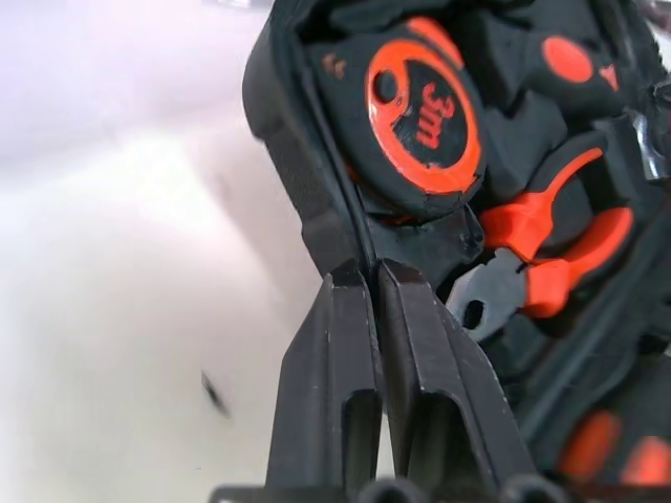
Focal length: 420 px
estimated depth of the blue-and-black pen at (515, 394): Not visible.
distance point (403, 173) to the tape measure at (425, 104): 2.1 cm.
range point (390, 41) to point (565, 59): 7.3 cm.
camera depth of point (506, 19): 13.0 cm.
